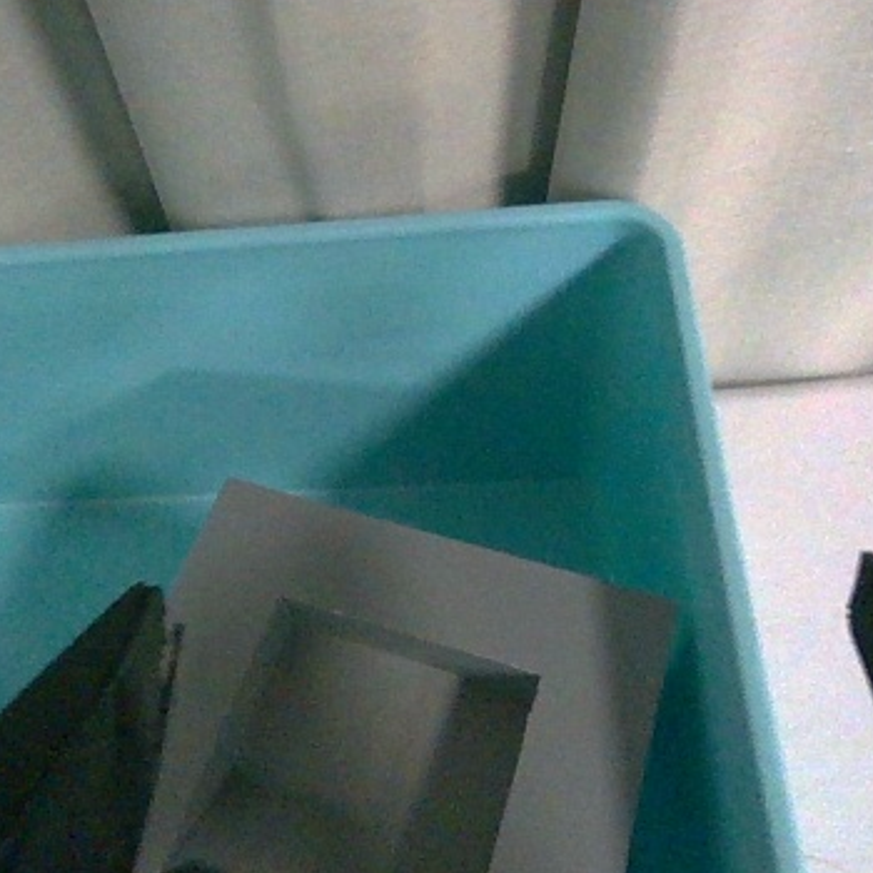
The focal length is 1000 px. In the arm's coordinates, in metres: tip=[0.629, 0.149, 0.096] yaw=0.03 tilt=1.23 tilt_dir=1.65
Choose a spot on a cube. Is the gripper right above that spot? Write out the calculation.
Cube: pixel (387, 762)
Where the gripper would land: (500, 815)
Offset right in the picture ≈ -0.019 m
Offset up in the picture ≈ 0.010 m
Picture right, in the arm's axes = (cos(yaw), sin(yaw)) = (cos(0.03), sin(0.03)) = (1.000, 0.030)
Picture up, in the arm's axes = (-sin(yaw), cos(yaw)) = (-0.030, 1.000)
Move = offset right × picture right + offset up × picture up = -0.019 × (1.000, 0.030) + 0.010 × (-0.030, 1.000) = (-0.019, 0.009) m
Target = tip + move = (0.629, 0.149) + (-0.019, 0.009) = (0.610, 0.158) m
Length of the move = √((-0.019)² + 0.009²) = 0.021 m
Lined up (within 0.02 m)? 0.021 ≥ 0.02, so no
